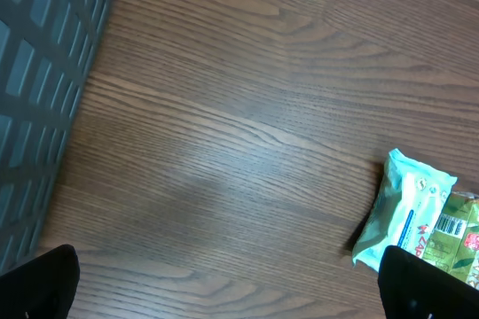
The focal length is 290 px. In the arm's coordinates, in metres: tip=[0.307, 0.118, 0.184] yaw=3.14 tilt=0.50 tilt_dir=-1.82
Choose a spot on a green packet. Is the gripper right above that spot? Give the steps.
Green packet: at (466, 249)
Where the gripper would land: (197, 198)
Gap right in the picture ~ 0.274 m
Gap up in the picture ~ -0.050 m
Picture right, in the arm's axes = (cos(yaw), sin(yaw)) = (cos(3.14), sin(3.14)) = (-1.000, 0.002)
Picture up, in the arm's axes = (-sin(yaw), cos(yaw)) = (-0.002, -1.000)
Move = gap right * picture right + gap up * picture up = 0.274 * (-1.000, 0.002) + (-0.050) * (-0.002, -1.000) = (-0.274, 0.051) m
New position = tip + move = (0.307, 0.118) + (-0.274, 0.051) = (0.033, 0.169) m
Distance to move = sqrt((-0.274)**2 + 0.051**2) = 0.279 m
Lined up (within 0.02 m)? 0.279 >= 0.02, so no
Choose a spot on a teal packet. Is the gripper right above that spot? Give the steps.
Teal packet: at (416, 185)
Where the gripper would land: (197, 198)
Gap right in the picture ~ 0.214 m
Gap up in the picture ~ 0.016 m
Picture right, in the arm's axes = (cos(yaw), sin(yaw)) = (cos(3.14), sin(3.14)) = (-1.000, 0.002)
Picture up, in the arm's axes = (-sin(yaw), cos(yaw)) = (-0.002, -1.000)
Move = gap right * picture right + gap up * picture up = 0.214 * (-1.000, 0.002) + 0.016 * (-0.002, -1.000) = (-0.214, -0.016) m
New position = tip + move = (0.307, 0.118) + (-0.214, -0.016) = (0.093, 0.102) m
Distance to move = sqrt((-0.214)**2 + (-0.016)**2) = 0.215 m
Lined up (within 0.02 m)? 0.215 >= 0.02, so no
